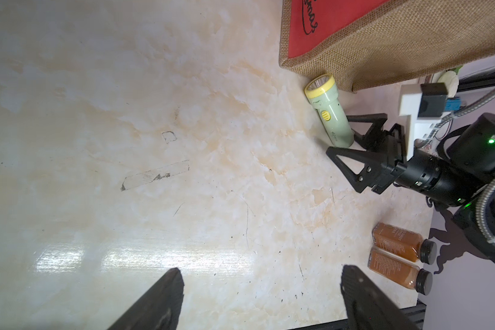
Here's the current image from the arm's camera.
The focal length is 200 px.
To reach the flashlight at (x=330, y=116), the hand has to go right.
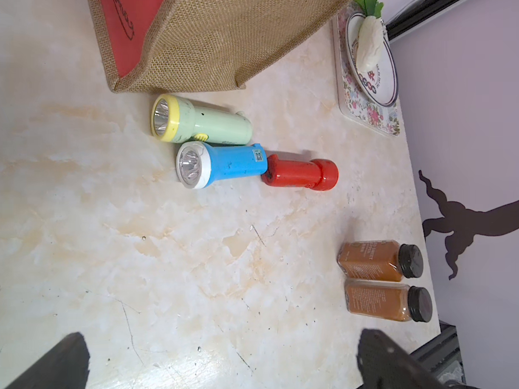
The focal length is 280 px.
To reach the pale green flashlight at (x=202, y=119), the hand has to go left.
